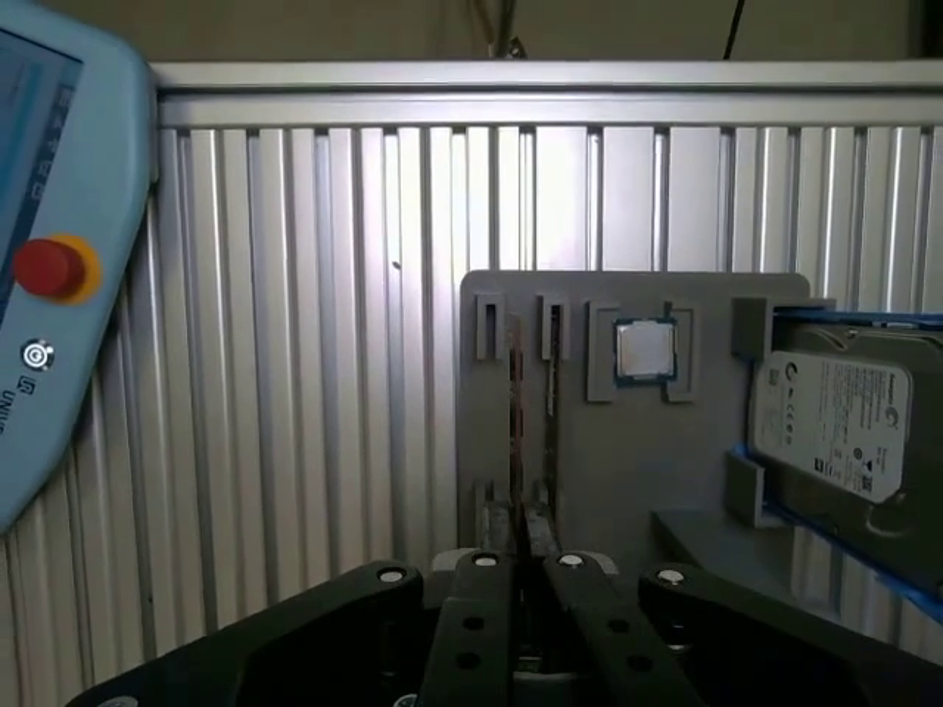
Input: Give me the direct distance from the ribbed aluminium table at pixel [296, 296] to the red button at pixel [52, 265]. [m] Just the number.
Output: 0.120
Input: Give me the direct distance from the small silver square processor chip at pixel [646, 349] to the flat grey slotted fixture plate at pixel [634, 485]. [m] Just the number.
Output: 0.083
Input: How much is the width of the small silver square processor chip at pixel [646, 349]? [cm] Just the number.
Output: 3.4
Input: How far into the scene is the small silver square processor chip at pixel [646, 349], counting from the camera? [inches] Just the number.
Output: 12.9
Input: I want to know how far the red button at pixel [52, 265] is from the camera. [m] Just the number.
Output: 0.288
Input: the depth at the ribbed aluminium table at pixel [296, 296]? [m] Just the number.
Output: 0.342
